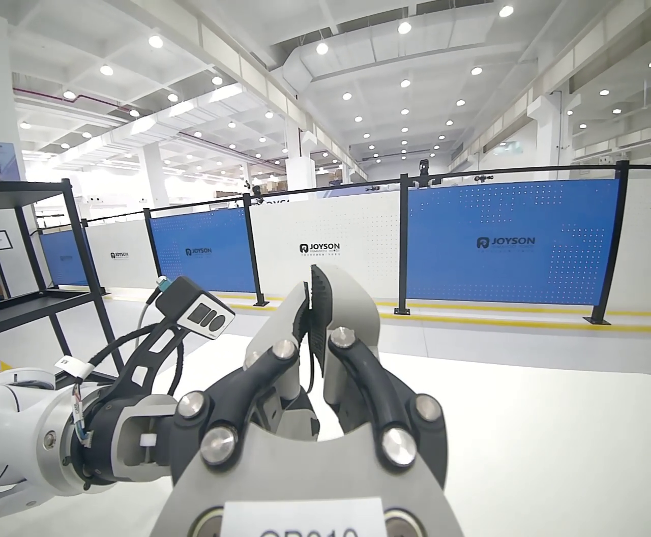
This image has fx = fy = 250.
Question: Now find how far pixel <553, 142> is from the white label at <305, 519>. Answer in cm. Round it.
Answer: 553

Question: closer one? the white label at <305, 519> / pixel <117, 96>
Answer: white label at <305, 519>

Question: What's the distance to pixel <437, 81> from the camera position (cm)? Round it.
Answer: 417

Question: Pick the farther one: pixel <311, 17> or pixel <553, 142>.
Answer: pixel <553, 142>

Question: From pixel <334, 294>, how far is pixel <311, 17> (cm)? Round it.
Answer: 415

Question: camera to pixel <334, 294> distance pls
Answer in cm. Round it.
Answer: 10

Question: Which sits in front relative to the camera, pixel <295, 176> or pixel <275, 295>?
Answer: pixel <275, 295>

